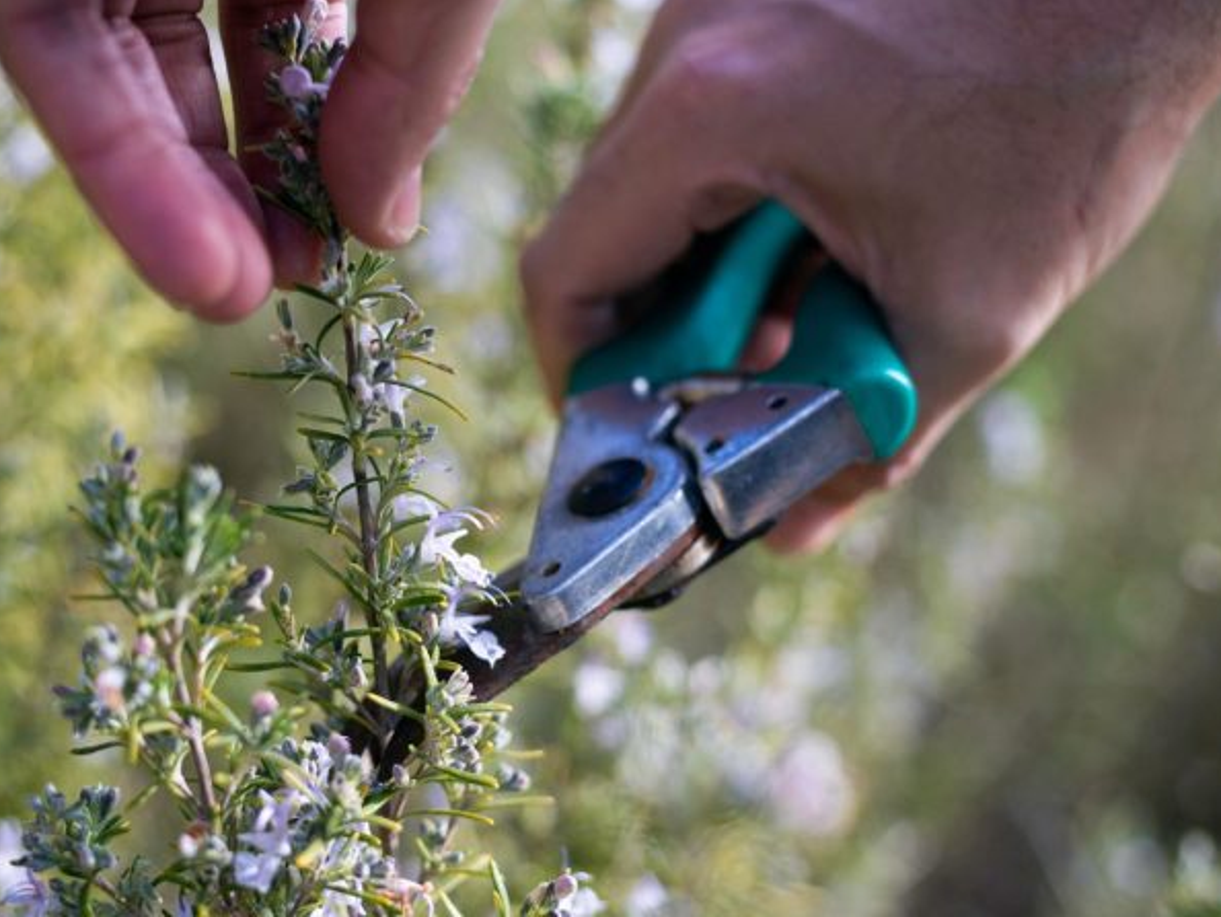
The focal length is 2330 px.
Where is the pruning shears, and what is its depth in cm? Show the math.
Location: (697, 441)
Edge pixels: (471, 679), (854, 284)
Apparent span = sqrt((854 - 471)^2 + (679 - 284)^2) = 550 px
Real span: about 11.7 cm
Distance = focal length * real span / apparent span = 2330 * 11.7 / 550 = 49.6 cm
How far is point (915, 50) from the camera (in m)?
0.514
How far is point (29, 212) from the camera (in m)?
0.686
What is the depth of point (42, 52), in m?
0.365
